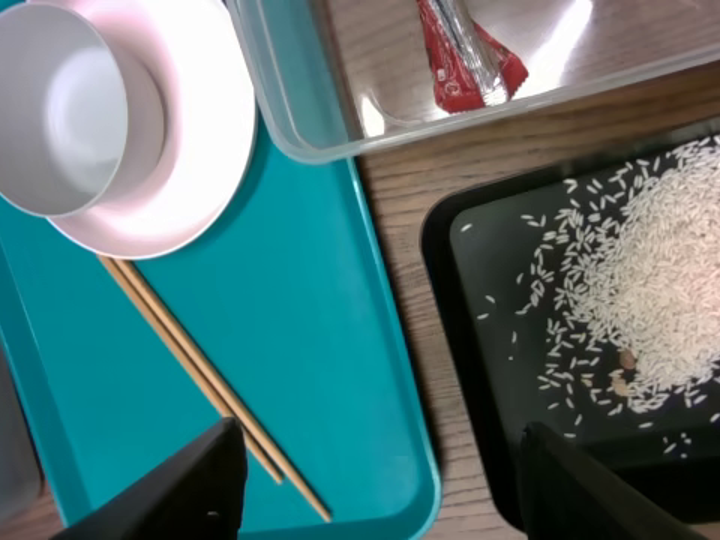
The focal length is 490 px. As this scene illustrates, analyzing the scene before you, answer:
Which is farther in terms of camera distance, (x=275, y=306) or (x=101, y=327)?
(x=101, y=327)

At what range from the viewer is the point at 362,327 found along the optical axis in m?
0.303

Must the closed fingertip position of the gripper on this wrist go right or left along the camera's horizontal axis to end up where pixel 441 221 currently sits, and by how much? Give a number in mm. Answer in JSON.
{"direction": "right", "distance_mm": 43}

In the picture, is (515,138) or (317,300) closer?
(515,138)

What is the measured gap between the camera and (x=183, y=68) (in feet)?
1.003

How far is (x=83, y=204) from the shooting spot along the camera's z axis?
31.8 cm

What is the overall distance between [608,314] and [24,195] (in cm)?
35.4

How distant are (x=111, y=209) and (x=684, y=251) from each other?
0.350 m

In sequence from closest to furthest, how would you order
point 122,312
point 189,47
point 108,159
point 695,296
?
point 695,296
point 189,47
point 108,159
point 122,312

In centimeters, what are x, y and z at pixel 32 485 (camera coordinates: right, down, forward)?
(-26.3, 17.3, 39.9)

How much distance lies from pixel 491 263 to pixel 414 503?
16.2 centimetres

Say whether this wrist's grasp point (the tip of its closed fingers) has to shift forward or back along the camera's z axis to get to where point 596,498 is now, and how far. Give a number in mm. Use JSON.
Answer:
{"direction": "back", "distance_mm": 32}

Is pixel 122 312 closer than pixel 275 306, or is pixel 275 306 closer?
pixel 275 306

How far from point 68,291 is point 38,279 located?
2.8cm

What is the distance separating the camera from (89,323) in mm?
365

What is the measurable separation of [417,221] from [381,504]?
0.613ft

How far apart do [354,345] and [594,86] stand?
0.199m

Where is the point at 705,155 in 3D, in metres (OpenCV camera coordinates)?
(0.173, -0.057, 0.234)

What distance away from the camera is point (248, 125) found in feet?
0.957

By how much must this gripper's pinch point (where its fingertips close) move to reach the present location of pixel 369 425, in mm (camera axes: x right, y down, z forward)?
(3, 65, 217)

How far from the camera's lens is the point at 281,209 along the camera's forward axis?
30.6 cm

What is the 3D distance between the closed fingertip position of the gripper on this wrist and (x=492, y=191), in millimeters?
202

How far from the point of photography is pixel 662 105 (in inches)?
9.42

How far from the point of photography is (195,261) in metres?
0.329

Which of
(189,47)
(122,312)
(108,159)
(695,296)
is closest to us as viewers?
(695,296)

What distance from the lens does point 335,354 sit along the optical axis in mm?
311

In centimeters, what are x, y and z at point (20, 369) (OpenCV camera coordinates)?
(-25.7, 7.6, 37.7)
